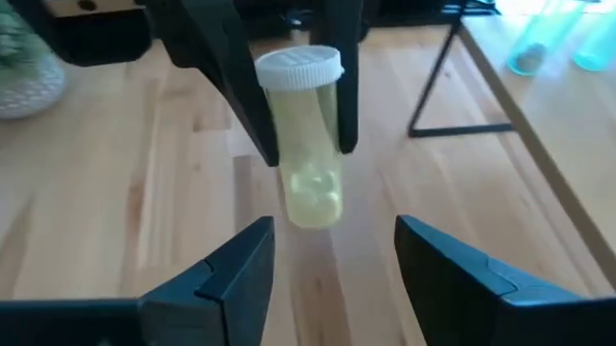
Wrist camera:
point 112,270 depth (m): 0.290
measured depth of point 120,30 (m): 0.139
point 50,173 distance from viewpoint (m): 0.340
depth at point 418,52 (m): 0.485
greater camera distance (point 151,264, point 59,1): point 151,264
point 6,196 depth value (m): 0.323
